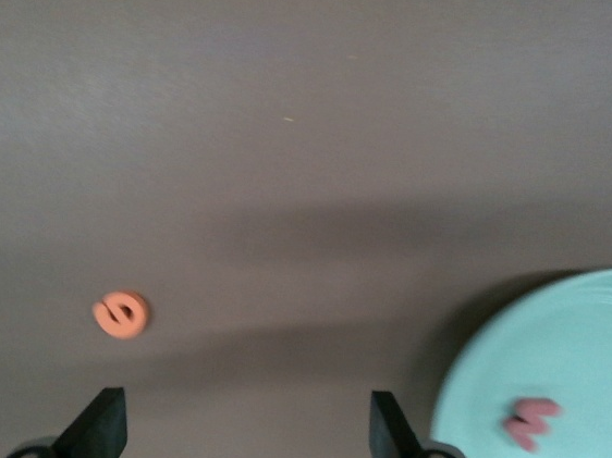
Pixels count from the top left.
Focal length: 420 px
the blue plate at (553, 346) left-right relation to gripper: right
